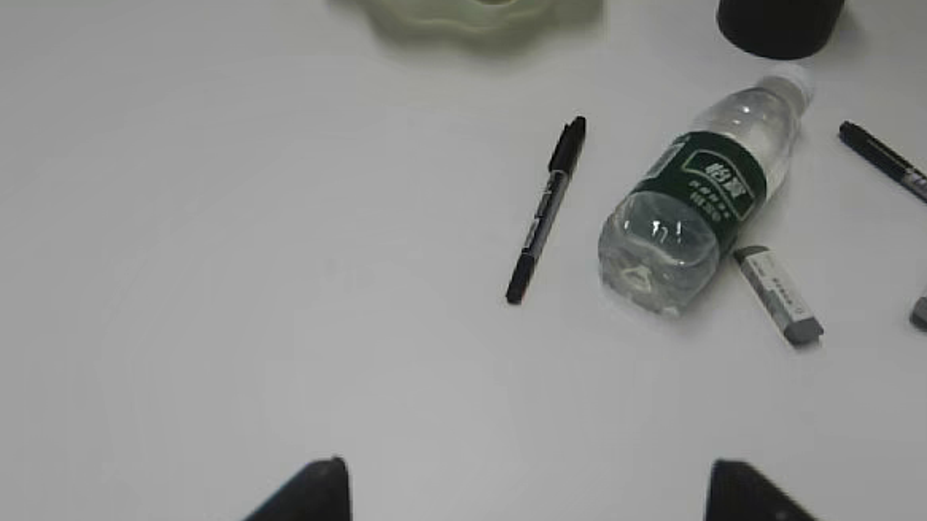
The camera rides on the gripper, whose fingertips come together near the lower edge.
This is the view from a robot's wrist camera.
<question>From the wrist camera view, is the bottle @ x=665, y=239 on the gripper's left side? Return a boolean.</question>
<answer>false</answer>
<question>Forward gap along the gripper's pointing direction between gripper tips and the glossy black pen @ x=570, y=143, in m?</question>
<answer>about 0.366 m</answer>
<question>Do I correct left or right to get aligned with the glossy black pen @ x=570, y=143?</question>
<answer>right</answer>
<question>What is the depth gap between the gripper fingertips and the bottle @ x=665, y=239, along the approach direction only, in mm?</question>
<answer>about 263 mm</answer>
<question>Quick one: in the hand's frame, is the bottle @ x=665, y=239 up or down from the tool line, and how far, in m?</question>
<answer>down 0.031 m</answer>
